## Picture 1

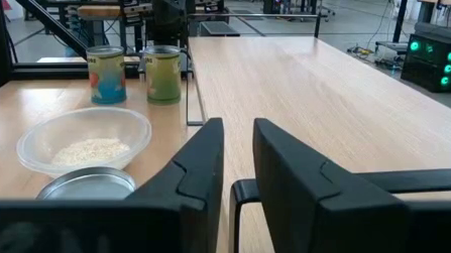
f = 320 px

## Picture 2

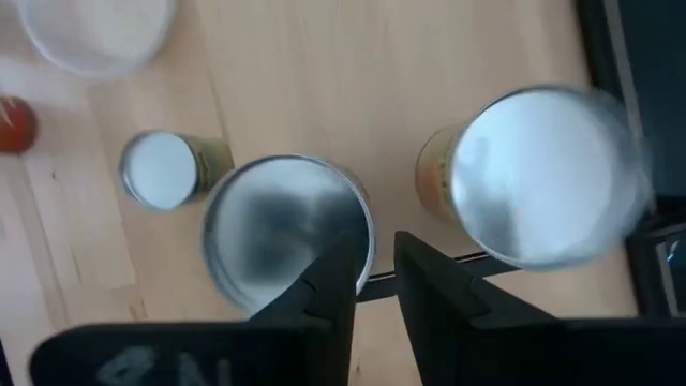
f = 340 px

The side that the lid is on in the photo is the right.
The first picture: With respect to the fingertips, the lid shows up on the left side of the frame.
